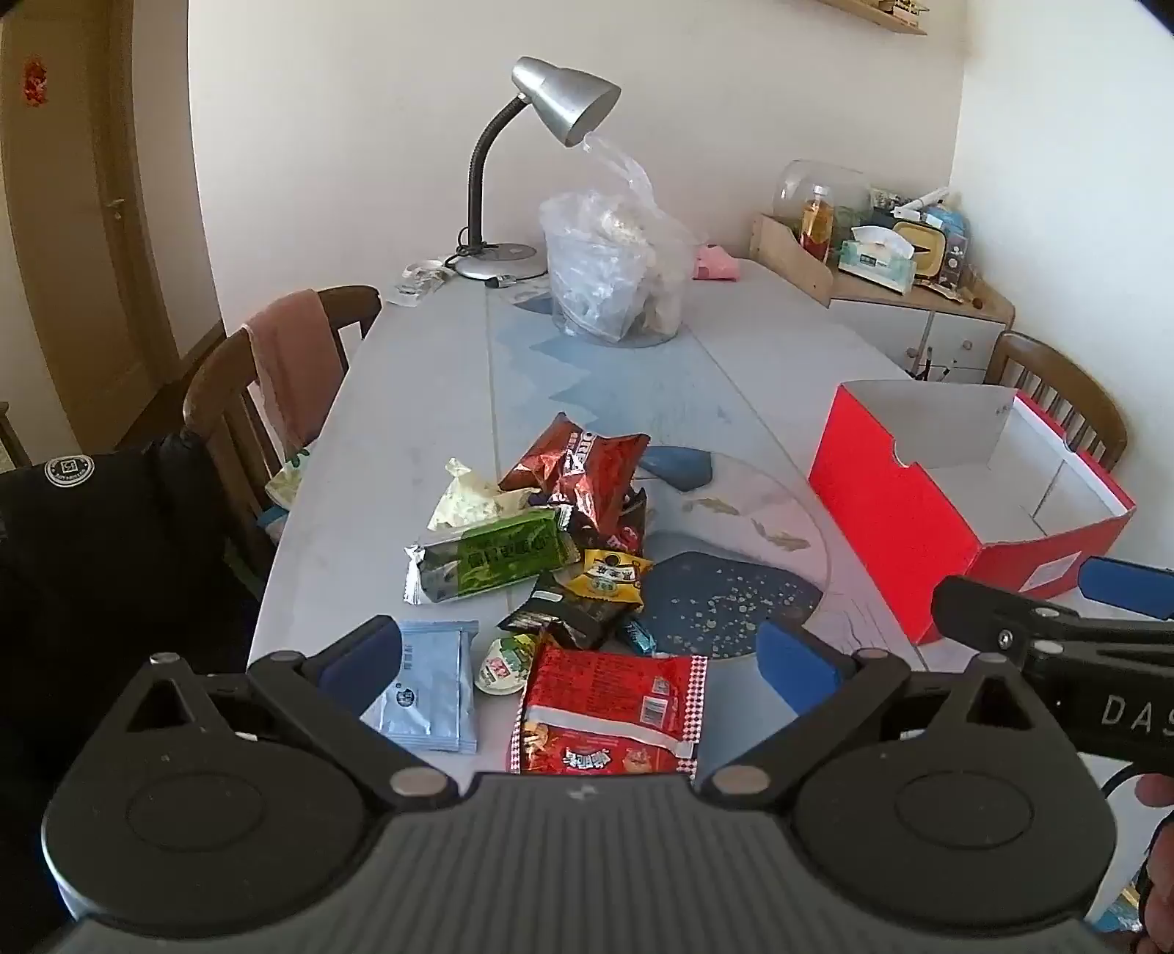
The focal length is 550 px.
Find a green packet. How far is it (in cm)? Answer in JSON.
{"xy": [489, 558], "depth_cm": 37.5}
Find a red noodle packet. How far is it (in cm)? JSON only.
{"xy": [614, 708], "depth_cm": 29.0}
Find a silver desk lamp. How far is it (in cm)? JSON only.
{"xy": [566, 100], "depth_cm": 69.0}
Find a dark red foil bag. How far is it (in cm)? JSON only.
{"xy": [579, 464], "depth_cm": 39.1}
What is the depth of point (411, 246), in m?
1.056
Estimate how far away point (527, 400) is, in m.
0.597
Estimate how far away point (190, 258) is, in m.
1.993
